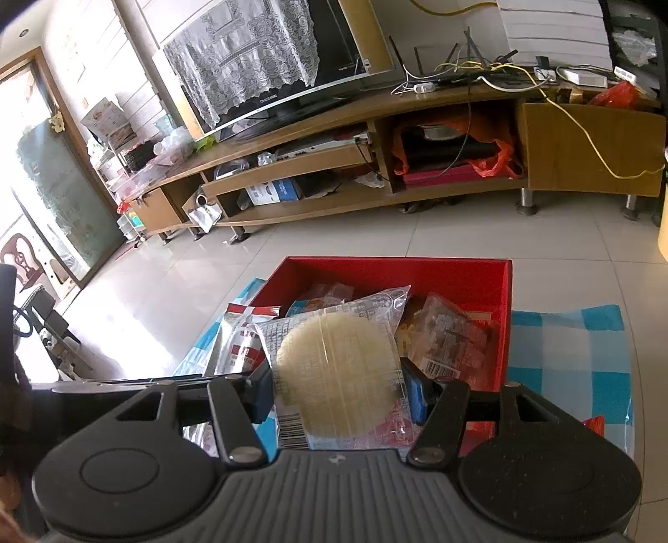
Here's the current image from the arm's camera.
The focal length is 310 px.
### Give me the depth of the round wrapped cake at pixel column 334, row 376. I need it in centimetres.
Approximately 12.1 centimetres.

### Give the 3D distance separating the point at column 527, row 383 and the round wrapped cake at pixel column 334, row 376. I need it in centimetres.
roughly 23.1 centimetres

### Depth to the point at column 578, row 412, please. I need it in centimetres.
I'd say 20.4 centimetres.

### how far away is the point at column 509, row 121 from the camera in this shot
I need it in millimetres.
717 millimetres or so.

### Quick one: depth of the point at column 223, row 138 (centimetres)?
About 134.3 centimetres from the camera.

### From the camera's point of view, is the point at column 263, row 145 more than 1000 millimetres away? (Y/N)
N

